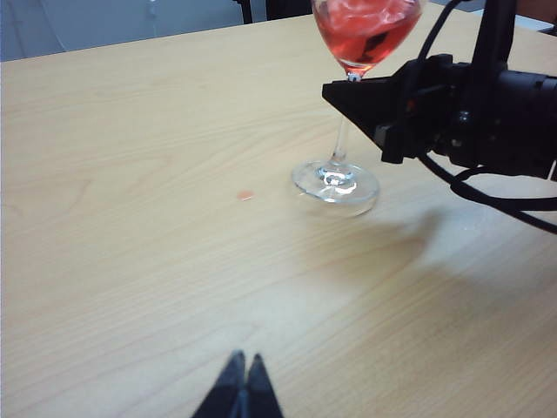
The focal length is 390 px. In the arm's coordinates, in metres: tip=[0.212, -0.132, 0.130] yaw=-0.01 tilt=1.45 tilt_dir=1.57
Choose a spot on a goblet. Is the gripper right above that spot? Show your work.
Goblet: pixel (361, 26)
Where the gripper would land: below the picture
Error right in the picture ≈ 0.054 m
Error up in the picture ≈ 0.210 m
Picture right, in the arm's axes = (cos(yaw), sin(yaw)) = (cos(-0.01), sin(-0.01)) = (1.000, -0.010)
Picture up, in the arm's axes = (-sin(yaw), cos(yaw)) = (0.010, 1.000)
Move = error right × picture right + error up × picture up = 0.054 × (1.000, -0.010) + 0.210 × (0.010, 1.000) = (0.056, 0.209) m
Goal = tip + move = (0.212, -0.132) + (0.056, 0.209) = (0.268, 0.077) m
Distance to move = √(0.056² + 0.209²) = 0.216 m
Lined up (within 0.02 m)? 0.216 ≥ 0.02, so no
